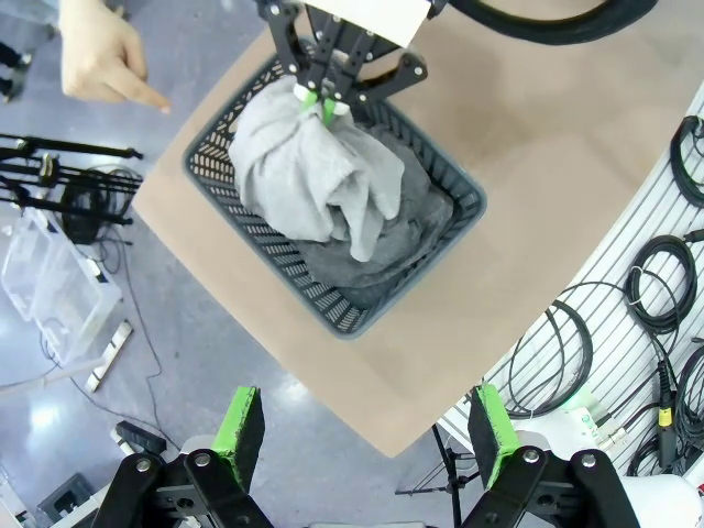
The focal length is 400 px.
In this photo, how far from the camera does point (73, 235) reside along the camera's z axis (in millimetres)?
1608

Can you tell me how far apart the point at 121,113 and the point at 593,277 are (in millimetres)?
1938

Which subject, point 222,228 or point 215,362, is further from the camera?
point 215,362

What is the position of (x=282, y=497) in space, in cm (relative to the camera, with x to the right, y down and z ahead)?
(-30.2, 103.6, 152.4)

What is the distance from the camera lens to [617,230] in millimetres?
609

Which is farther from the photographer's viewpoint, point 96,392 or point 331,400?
point 96,392

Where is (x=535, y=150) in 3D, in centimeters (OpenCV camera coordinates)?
(25.4, -15.5, 49.6)

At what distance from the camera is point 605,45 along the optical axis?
0.462 metres

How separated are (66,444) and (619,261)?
2711 mm

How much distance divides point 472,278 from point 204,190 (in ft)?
1.185

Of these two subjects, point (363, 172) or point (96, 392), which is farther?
point (96, 392)

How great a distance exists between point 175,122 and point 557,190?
5.068ft

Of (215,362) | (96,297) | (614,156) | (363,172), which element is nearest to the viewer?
(363,172)

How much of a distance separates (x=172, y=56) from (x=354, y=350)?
1647 millimetres

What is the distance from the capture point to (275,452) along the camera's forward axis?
151.7cm

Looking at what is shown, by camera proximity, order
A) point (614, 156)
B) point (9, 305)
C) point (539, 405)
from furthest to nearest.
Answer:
point (9, 305)
point (539, 405)
point (614, 156)

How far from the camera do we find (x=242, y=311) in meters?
0.576

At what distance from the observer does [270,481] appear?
1.530m

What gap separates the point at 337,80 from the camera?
275mm

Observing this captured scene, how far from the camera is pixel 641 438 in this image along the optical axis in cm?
60.4

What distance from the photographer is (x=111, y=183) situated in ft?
3.911

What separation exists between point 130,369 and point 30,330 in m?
0.863

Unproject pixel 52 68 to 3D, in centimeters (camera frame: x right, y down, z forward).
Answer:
(-177.5, -114.9, 167.6)
